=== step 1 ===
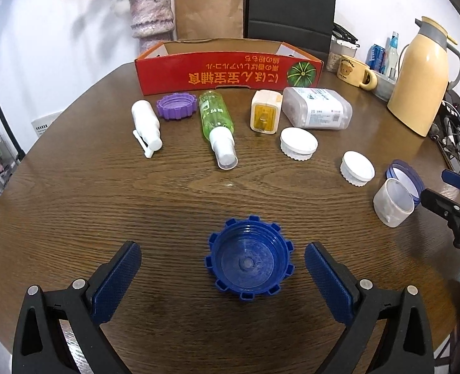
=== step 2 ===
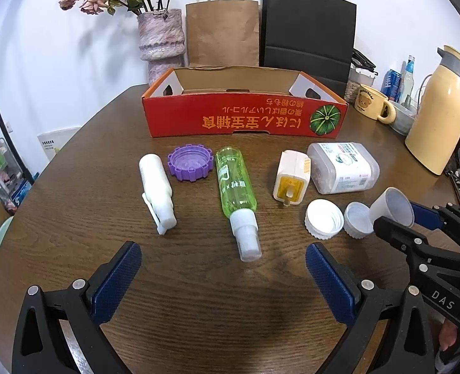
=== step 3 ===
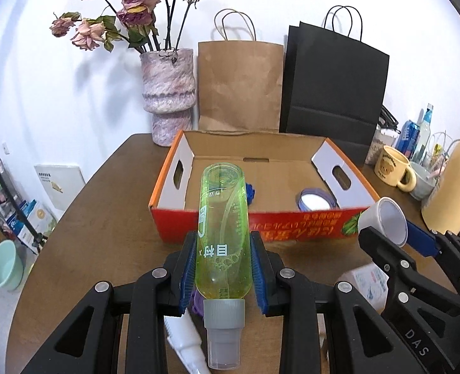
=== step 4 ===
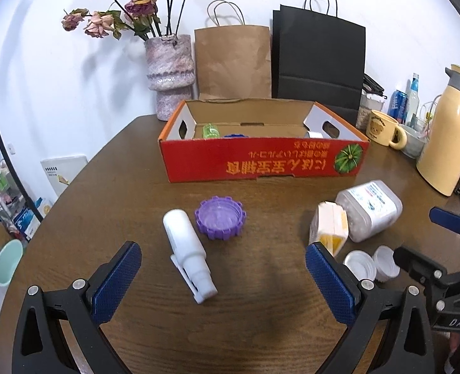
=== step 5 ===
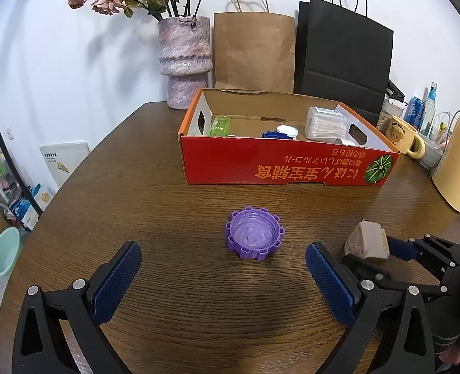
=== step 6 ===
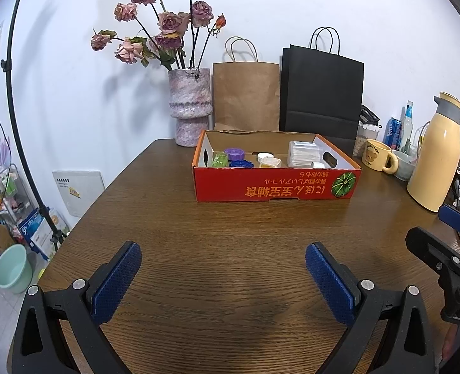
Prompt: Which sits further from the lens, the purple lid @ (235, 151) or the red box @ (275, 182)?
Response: the purple lid

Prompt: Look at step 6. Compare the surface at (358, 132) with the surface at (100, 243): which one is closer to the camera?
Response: the surface at (100, 243)

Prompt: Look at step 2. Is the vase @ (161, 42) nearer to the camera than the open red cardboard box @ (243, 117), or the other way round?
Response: the open red cardboard box

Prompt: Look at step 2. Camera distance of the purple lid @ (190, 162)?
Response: 225 mm

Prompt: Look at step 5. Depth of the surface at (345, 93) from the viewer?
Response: 381 mm

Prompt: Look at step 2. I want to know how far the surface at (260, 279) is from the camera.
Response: 147 mm

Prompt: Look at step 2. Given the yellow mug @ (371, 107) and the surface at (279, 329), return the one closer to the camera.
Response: the surface at (279, 329)

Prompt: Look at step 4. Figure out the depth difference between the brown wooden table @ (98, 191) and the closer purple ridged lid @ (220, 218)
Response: 62 mm

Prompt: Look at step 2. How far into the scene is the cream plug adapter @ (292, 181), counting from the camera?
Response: 181 mm

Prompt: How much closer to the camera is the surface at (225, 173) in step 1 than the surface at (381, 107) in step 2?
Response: 206 mm

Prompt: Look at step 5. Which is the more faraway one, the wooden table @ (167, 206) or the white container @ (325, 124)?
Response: the white container

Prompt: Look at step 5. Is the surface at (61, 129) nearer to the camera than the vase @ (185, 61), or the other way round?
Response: the vase @ (185, 61)

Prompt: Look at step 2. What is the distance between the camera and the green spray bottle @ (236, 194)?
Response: 172 mm

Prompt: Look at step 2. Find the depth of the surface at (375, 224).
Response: 130 mm

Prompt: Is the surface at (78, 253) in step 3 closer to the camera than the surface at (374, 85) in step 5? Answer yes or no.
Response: yes

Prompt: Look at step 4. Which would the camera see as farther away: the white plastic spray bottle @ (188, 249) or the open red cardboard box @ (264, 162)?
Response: the open red cardboard box

